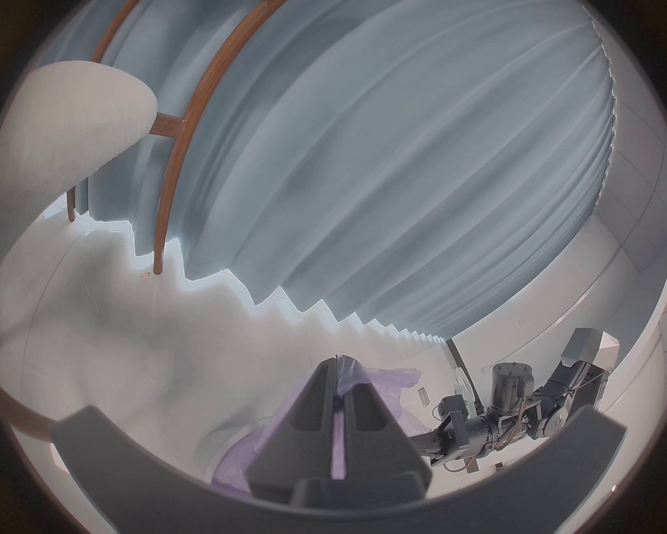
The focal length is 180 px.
Looking at this photo, what's the depth of pixel (370, 150) in m? Just the number.

0.291

So is pixel (210, 221) further from the camera than 0.14 m, would you say? Write 1 for yes and 0 for no.

1

how far away is pixel (295, 355) from pixel (316, 321)
Give it in m. Just the number.

0.190

By what amount is pixel (235, 304) deeper than pixel (244, 369) in m? Just the number.

0.102

In this picture, how far from the camera is pixel (316, 321) in m? Just the number.

0.722

